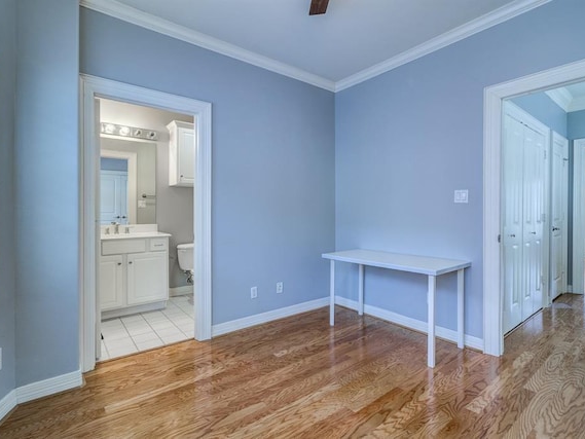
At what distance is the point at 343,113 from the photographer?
12.3ft

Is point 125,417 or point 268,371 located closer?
point 125,417

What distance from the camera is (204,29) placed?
267 centimetres

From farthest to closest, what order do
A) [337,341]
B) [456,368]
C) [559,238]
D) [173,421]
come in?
[559,238] → [337,341] → [456,368] → [173,421]

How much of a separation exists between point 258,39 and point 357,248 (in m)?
2.32

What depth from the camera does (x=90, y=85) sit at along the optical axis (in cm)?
228

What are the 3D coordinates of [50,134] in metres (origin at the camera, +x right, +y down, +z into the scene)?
(-1.48, -0.52, 2.00)

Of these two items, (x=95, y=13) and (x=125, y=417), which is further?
(x=95, y=13)

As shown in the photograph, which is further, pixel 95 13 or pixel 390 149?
pixel 390 149

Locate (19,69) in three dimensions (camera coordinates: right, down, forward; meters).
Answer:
(-1.60, -0.88, 1.91)

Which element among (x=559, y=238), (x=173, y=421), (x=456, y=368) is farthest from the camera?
(x=559, y=238)

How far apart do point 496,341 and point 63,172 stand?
10.9 feet

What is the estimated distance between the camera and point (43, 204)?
6.52 feet

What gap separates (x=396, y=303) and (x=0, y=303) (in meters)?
3.06

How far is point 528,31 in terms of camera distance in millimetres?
2245

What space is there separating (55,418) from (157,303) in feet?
6.58

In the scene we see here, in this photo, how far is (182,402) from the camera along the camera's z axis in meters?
1.94

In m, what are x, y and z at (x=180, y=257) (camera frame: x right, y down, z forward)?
(-1.48, 0.51, 4.26)

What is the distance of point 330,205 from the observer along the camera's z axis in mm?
3846

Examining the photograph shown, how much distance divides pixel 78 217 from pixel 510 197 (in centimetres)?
353

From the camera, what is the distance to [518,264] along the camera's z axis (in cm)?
310

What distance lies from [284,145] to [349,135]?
831mm

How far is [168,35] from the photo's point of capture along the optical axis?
262cm
